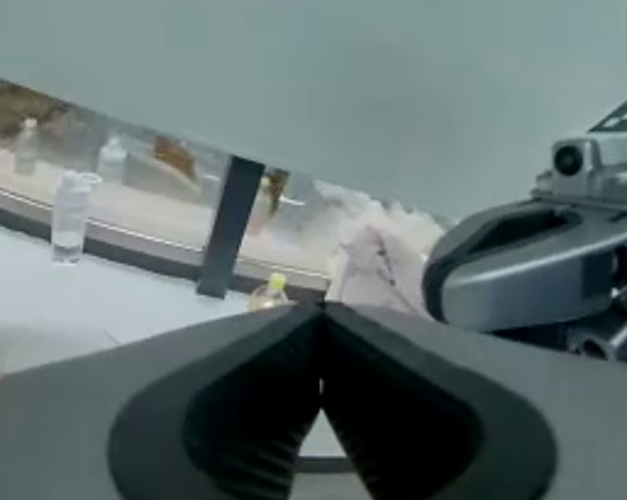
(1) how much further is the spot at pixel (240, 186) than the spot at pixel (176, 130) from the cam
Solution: 12.9 cm
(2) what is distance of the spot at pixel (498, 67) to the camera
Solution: 70.3 cm
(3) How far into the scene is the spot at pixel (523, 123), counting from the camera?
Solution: 78.2 cm
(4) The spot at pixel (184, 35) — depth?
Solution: 60.1 cm
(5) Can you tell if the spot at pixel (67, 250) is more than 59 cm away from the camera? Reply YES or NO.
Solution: YES
